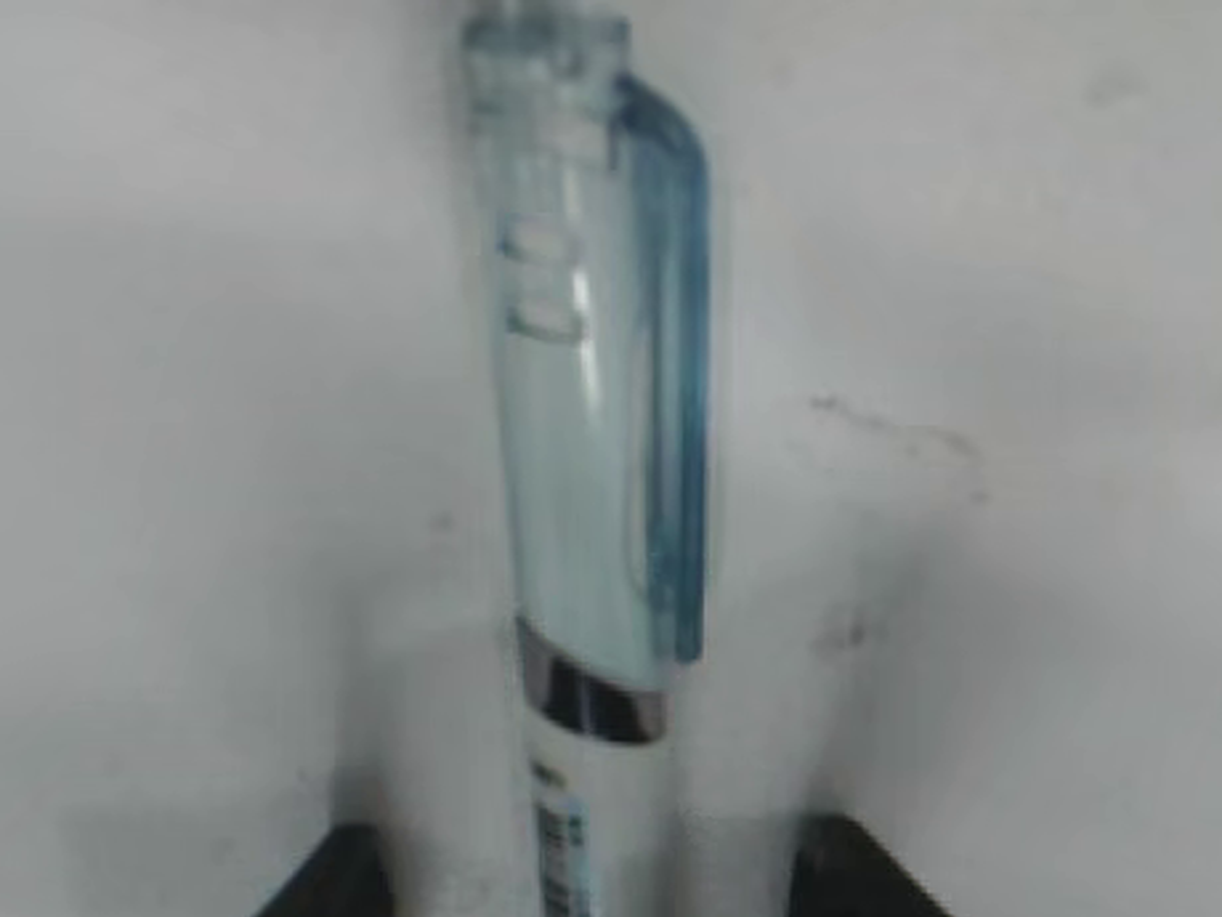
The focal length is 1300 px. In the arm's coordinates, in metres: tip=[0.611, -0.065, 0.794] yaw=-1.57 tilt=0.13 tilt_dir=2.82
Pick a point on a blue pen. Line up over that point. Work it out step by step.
Blue pen: at (596, 721)
Spot straight below the gripper: (582, 859)
Offset right in the picture ~ 0.001 m
Offset up in the picture ~ 0.024 m
Picture right, in the arm's axes = (cos(yaw), sin(yaw)) = (cos(-1.57), sin(-1.57)) = (0.001, -1.000)
Picture up, in the arm's axes = (-sin(yaw), cos(yaw)) = (1.000, 0.001)
Move = offset right * picture right + offset up * picture up = 0.001 * (0.001, -1.000) + 0.024 * (1.000, 0.001) = (0.024, -0.001) m
Target = tip + move = (0.611, -0.065) + (0.024, -0.001) = (0.635, -0.066) m
Length of the move = sqrt(0.024**2 + (-0.001)**2) = 0.024 m
Lined up before the move (within 0.02 m)? 0.024 >= 0.02, so no
